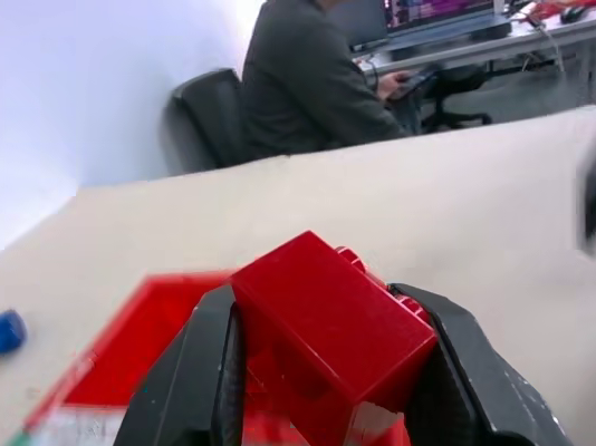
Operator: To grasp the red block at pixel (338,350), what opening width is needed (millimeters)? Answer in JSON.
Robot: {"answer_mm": 39}
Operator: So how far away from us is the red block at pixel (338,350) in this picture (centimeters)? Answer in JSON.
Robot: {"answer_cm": 7.3}
